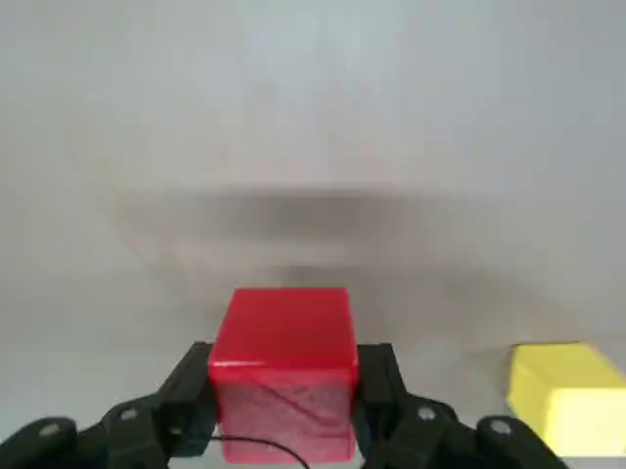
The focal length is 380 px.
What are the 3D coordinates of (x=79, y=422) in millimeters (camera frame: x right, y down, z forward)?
(-180, 140, 285)

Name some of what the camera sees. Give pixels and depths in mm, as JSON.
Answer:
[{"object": "red cube", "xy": [284, 376], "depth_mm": 114}]

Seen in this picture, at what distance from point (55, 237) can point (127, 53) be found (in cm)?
12.6

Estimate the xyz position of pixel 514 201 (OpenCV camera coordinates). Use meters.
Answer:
(0.125, -0.023, 0.236)

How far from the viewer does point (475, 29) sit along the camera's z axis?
20.8 centimetres

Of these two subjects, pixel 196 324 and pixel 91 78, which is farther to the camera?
pixel 196 324

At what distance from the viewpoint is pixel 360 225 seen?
240 mm

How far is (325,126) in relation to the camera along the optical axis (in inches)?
8.78

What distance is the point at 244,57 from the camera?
0.212m

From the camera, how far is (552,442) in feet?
0.739

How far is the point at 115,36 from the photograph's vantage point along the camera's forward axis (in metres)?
0.209

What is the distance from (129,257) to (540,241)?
0.878 feet

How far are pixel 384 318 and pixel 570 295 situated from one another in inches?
4.98

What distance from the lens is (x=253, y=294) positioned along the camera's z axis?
15.1 centimetres

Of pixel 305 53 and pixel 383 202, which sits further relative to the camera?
pixel 383 202

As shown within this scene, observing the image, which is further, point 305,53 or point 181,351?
point 181,351

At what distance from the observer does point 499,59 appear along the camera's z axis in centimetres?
21.2

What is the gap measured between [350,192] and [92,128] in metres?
0.159
